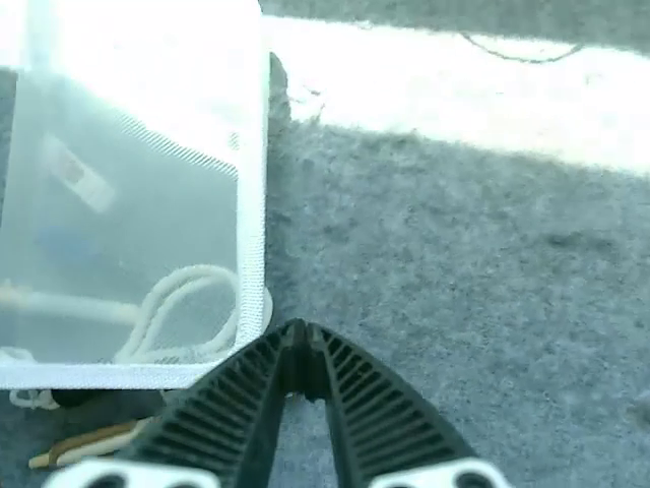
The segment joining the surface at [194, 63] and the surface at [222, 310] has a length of 14.7 centimeters.
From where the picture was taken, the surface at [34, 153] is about 26.7 centimeters away.
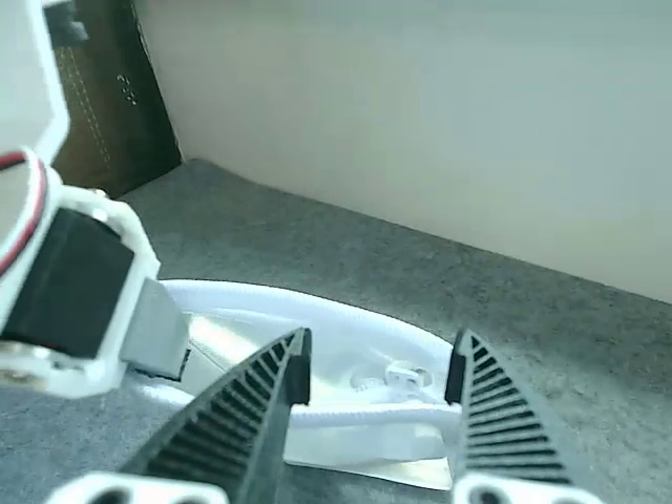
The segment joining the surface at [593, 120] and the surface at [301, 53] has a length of 28.4 centimeters.
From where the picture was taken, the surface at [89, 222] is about 12.3 centimeters away.
